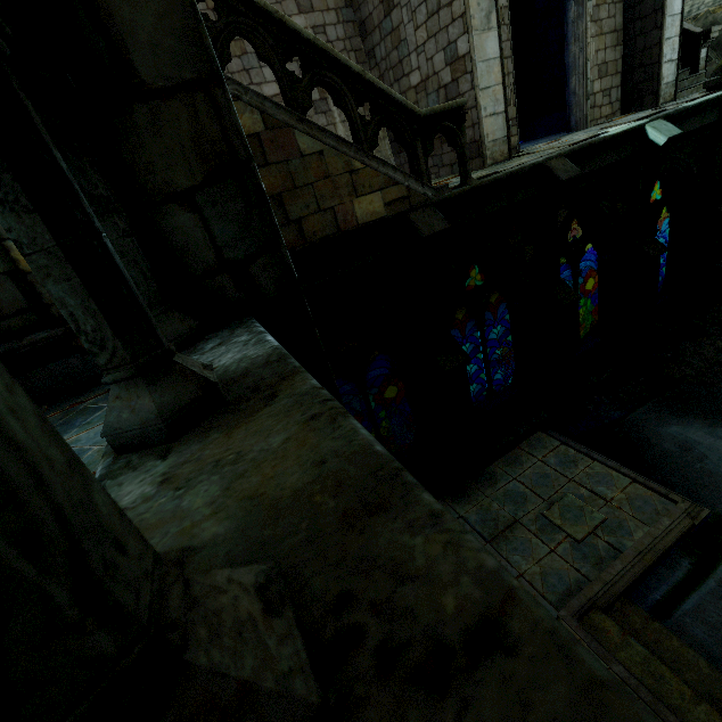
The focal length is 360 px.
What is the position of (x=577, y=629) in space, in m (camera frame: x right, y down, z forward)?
(3.31, 4.10, 5.59)

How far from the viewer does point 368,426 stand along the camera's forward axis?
22.1m

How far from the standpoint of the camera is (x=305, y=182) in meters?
5.21

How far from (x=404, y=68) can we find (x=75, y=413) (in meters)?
10.6

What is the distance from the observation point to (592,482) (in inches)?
303

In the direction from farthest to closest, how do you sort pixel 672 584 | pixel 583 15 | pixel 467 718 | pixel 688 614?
1. pixel 583 15
2. pixel 672 584
3. pixel 688 614
4. pixel 467 718

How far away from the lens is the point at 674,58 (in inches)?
405

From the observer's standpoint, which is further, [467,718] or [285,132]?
[285,132]

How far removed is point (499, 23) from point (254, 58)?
5926mm

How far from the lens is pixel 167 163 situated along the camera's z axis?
5.95ft

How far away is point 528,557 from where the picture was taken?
676cm

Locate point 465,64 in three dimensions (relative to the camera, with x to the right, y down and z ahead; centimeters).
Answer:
(224, -639, 784)

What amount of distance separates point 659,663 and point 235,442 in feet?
23.8

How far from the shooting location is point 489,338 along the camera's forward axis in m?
30.0

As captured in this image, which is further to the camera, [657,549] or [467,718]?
[657,549]

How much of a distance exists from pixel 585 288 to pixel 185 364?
3477 cm

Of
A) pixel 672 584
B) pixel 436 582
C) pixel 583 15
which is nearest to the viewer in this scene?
pixel 436 582

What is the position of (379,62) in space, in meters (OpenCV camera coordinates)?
(0.52, -8.27, 10.08)

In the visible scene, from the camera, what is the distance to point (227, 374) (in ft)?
4.87

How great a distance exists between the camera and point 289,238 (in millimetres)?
5332

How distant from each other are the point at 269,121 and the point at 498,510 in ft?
26.6

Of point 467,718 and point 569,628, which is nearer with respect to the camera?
point 467,718

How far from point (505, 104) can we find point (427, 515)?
1027 centimetres
